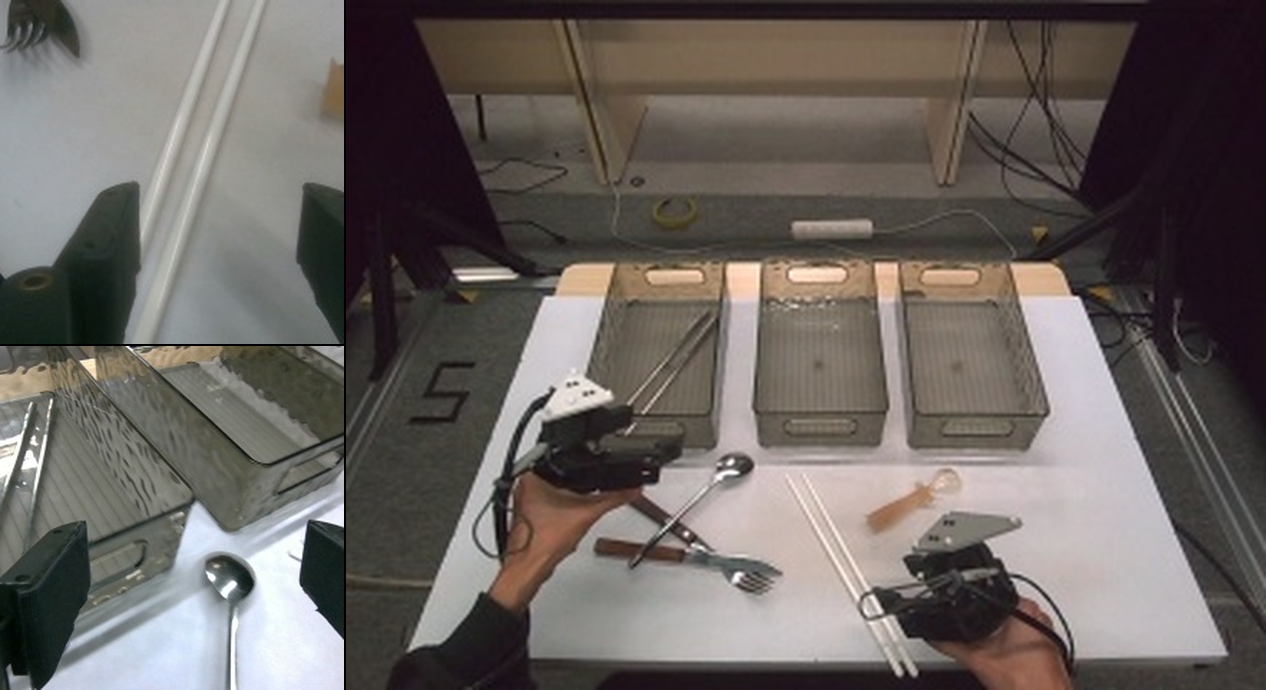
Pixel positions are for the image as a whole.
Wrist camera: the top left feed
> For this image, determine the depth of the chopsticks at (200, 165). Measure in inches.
6.3 inches
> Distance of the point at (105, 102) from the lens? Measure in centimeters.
17.9 centimeters
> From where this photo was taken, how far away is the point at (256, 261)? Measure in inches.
5.5 inches
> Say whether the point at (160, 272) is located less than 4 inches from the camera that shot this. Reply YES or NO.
NO
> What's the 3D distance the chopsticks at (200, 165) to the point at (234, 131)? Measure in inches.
0.8 inches
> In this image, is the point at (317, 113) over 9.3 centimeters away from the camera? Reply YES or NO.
YES
